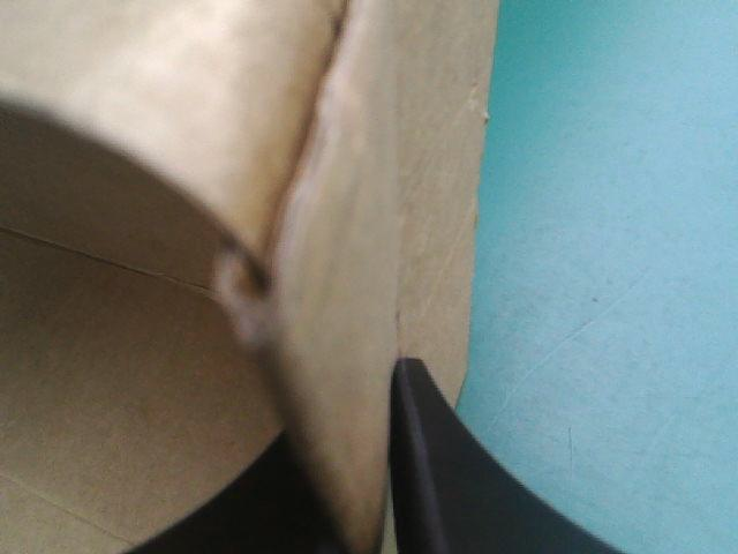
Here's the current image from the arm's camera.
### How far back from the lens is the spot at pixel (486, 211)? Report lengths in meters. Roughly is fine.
It's 0.24 meters away.

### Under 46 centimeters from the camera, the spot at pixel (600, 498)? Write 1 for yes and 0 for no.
1

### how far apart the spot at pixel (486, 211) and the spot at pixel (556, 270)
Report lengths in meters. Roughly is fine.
It's about 0.04 meters.

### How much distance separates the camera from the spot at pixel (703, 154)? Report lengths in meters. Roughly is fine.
It's roughly 0.23 meters from the lens.

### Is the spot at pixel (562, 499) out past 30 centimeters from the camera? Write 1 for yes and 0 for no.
0

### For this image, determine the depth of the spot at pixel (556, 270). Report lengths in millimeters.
Approximately 224 millimeters.

